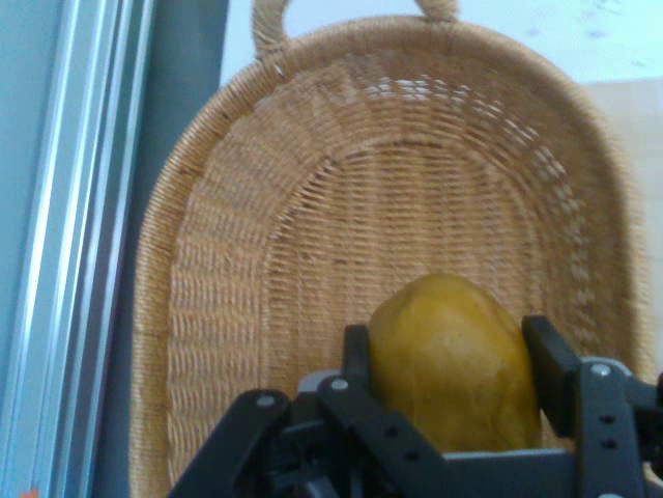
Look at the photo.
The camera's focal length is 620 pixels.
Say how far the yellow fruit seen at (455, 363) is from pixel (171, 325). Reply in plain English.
Between the yellow fruit seen at (455, 363) and pixel (171, 325), the distance is 0.240 m.

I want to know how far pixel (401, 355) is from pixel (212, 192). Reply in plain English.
Pixel (401, 355) and pixel (212, 192) are 0.233 m apart.

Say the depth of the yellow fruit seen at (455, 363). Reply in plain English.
Looking through the camera, the yellow fruit seen at (455, 363) is about 0.156 m away.

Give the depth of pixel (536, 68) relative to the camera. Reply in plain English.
Seen from the camera, pixel (536, 68) lies at a depth of 0.313 m.

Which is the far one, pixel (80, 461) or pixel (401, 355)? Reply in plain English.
Of pixel (80, 461) and pixel (401, 355), the more remote from the camera is pixel (80, 461).

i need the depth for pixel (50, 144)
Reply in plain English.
Pixel (50, 144) sits 0.467 m from the camera.

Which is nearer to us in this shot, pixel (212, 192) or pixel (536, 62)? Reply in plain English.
Between pixel (212, 192) and pixel (536, 62), the lens is nearest to pixel (536, 62).

